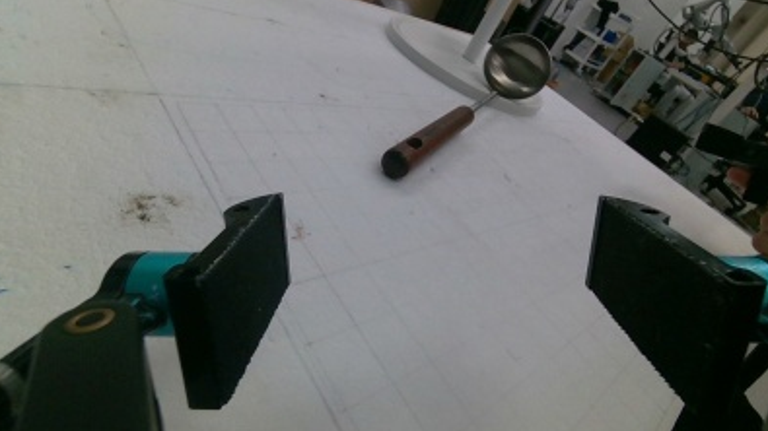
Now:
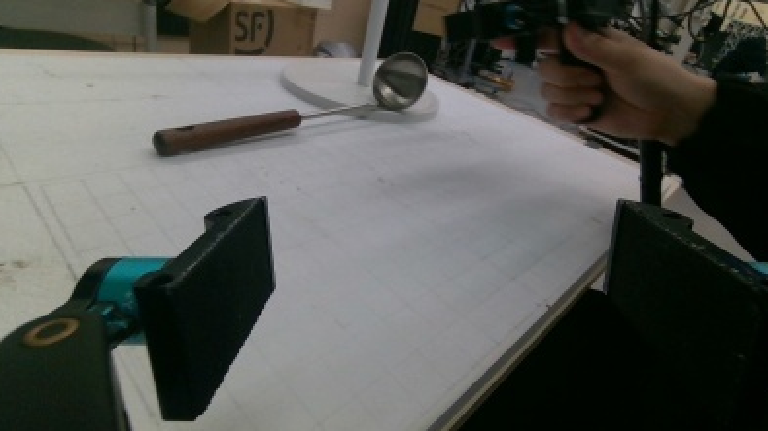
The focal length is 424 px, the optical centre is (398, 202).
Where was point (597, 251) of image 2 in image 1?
hidden
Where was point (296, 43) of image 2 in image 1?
out of view
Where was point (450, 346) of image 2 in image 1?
[620, 405]
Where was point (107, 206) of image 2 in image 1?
[249, 145]
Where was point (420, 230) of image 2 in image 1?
[557, 248]
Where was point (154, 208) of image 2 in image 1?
[296, 159]
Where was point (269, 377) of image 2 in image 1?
[457, 413]
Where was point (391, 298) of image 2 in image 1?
[551, 329]
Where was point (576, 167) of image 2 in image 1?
[674, 205]
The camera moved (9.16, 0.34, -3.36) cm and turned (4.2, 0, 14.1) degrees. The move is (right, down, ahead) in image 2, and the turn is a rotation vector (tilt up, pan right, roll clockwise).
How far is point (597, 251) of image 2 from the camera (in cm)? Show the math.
In image 1: hidden, so can't triangulate
Depth: about 33.1 cm
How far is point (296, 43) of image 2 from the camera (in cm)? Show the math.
In image 1: out of view, so can't triangulate
Depth: about 201.3 cm
